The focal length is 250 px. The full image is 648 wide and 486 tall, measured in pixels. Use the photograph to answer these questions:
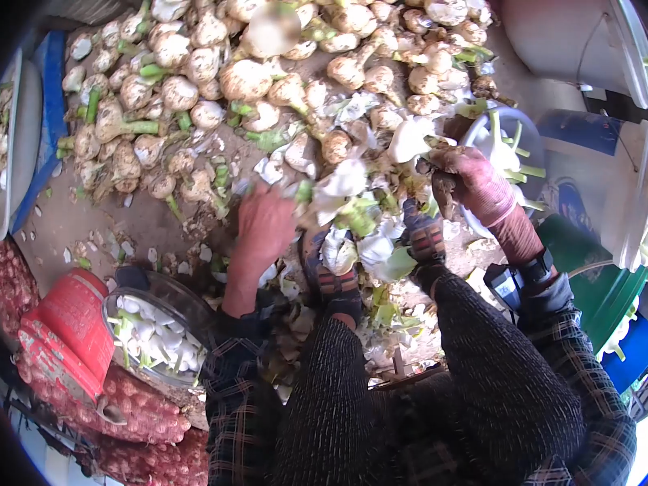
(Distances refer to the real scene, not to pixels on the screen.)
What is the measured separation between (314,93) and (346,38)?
9.3cm

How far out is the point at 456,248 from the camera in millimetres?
486

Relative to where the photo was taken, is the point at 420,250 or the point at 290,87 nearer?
the point at 290,87

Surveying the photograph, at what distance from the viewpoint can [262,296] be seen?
0.33m

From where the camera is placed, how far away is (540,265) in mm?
206

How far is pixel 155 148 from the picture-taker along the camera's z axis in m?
0.28

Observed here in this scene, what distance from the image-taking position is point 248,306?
27.7 centimetres

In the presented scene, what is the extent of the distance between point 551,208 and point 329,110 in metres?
0.52

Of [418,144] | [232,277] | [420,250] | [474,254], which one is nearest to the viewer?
[418,144]

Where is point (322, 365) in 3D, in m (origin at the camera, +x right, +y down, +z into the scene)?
(-0.003, 0.121, 0.225)

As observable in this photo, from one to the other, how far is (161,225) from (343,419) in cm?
41.8

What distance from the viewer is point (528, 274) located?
0.23 m

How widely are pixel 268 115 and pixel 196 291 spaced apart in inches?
13.76

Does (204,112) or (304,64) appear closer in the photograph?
(204,112)

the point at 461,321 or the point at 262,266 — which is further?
the point at 262,266

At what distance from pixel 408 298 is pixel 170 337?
0.52 meters

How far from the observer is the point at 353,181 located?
324mm

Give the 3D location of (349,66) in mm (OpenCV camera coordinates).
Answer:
(29, -230, 262)

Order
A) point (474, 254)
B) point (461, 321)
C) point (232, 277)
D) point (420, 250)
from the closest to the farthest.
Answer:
point (461, 321), point (232, 277), point (420, 250), point (474, 254)

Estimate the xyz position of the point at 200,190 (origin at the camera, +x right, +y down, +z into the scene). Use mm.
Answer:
(-181, -76, 324)

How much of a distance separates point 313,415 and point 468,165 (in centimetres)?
27.4

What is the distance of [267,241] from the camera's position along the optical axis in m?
0.28

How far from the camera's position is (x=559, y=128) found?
0.27 metres
